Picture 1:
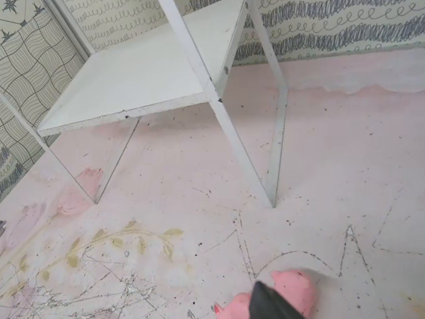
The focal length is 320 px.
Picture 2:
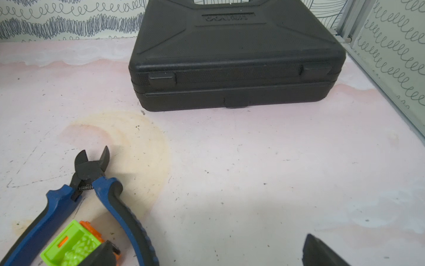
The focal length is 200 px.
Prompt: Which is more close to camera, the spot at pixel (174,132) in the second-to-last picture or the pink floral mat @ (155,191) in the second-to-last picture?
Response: The pink floral mat @ (155,191) in the second-to-last picture.

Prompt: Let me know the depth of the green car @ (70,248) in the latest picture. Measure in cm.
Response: 12.6 centimetres.

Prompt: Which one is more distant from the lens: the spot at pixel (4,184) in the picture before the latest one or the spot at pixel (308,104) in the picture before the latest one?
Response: The spot at pixel (4,184) in the picture before the latest one.

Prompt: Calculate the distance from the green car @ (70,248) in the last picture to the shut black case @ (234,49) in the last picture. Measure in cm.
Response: 20.9 centimetres.

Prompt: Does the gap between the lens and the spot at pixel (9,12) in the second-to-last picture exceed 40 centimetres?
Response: Yes.

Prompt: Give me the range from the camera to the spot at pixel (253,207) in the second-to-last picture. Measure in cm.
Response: 41.7 centimetres.

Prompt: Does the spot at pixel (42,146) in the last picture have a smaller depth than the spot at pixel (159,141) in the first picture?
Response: Yes.

